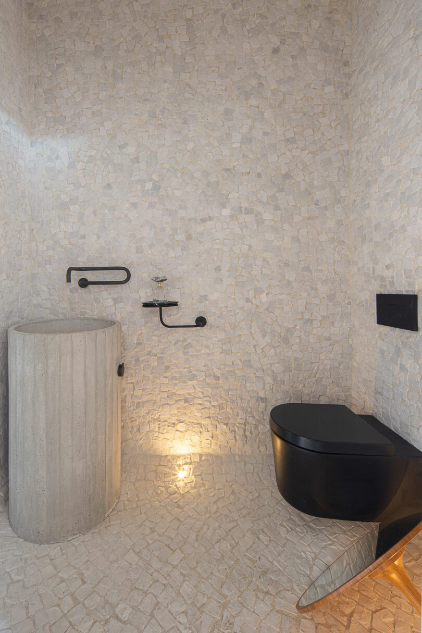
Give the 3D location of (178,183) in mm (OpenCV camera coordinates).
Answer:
(-173, -706, 1680)

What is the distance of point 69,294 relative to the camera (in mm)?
1723

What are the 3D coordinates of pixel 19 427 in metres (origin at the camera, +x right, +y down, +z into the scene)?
(-0.76, 0.44, 1.25)

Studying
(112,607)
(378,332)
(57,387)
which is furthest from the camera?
(378,332)

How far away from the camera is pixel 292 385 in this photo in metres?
1.72

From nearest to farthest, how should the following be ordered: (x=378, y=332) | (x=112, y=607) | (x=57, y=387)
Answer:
(x=112, y=607)
(x=57, y=387)
(x=378, y=332)

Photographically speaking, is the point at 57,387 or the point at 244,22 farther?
the point at 244,22

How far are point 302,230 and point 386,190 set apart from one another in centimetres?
41

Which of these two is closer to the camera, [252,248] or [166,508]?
[166,508]

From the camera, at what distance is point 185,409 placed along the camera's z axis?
1.73 m

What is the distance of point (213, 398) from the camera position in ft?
5.69

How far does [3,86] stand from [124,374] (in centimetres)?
151

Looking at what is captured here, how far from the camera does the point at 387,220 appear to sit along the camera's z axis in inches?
55.2

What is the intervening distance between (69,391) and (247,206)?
1238 mm

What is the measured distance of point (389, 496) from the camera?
1184 millimetres

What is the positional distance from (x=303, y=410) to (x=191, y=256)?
3.12 feet

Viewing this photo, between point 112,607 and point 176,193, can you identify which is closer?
point 112,607

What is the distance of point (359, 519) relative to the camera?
1.20 meters

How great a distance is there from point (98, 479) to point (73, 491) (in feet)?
0.32

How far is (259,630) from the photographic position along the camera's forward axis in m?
0.92

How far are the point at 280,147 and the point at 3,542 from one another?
2170 mm

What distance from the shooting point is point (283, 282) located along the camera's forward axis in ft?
5.57

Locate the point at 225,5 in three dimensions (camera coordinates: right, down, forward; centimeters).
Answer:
(7, -162, 165)
